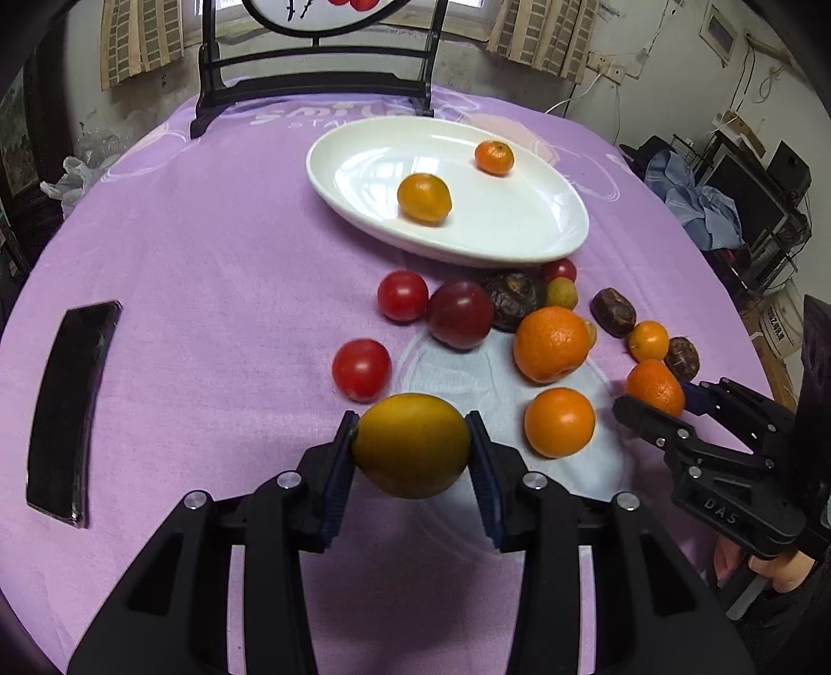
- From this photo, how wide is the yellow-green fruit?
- 39mm.
